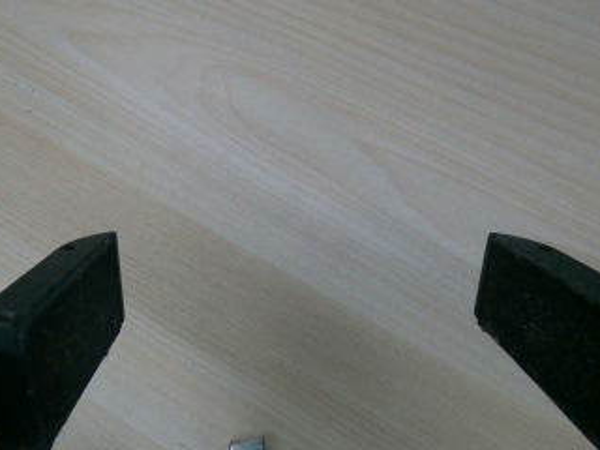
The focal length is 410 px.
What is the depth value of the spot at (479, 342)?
It's 166 mm away.
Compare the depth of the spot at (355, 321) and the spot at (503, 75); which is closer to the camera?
The spot at (355, 321) is the nearer one.
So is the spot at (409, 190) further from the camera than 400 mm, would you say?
nope
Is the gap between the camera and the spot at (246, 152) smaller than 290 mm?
yep
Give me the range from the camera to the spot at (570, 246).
181 mm.
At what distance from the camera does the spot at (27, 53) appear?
Approximately 194 mm.
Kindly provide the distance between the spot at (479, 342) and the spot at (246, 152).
The distance is about 124 mm.
